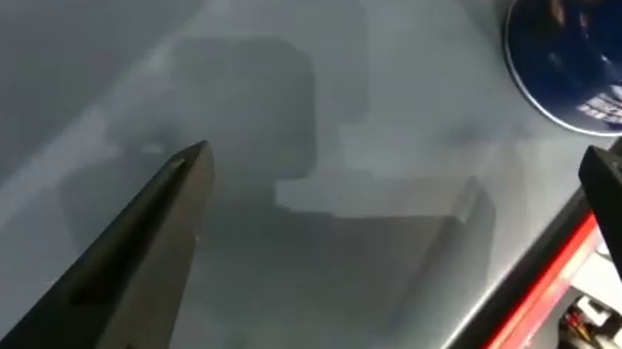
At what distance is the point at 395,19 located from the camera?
0.17 m

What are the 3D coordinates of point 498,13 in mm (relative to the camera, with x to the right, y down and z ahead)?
(70, -60, 170)

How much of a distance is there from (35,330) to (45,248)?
97mm

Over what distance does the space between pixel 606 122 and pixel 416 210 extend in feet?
0.23

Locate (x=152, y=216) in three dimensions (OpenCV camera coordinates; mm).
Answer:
(-32, 9, 102)

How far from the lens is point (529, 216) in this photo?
157 millimetres

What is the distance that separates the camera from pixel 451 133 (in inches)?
6.40

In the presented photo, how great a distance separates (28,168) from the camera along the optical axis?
169mm

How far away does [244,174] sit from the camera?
0.16 m

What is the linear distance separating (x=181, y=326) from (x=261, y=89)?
8.3cm

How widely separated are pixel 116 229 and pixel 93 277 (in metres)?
0.01

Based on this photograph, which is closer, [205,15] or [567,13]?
[567,13]

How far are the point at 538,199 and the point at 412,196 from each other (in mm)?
44

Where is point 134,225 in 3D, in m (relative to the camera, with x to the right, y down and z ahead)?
(-0.035, 0.010, 0.099)

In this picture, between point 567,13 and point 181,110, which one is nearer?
point 567,13

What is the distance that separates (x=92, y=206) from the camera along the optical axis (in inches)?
6.51

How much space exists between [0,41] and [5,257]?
0.248 feet

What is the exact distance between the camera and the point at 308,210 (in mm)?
161

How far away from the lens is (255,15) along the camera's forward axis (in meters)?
0.18

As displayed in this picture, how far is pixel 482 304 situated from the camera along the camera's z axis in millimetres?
153

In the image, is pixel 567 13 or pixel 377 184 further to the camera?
pixel 377 184
